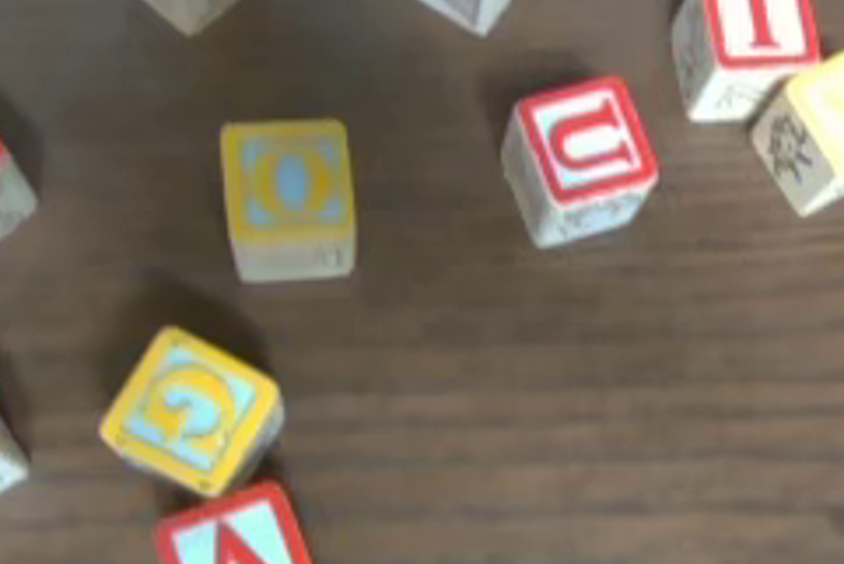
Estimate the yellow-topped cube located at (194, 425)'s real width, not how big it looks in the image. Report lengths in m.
It's about 0.034 m across.
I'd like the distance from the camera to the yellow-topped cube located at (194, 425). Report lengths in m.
Approximately 0.257 m.
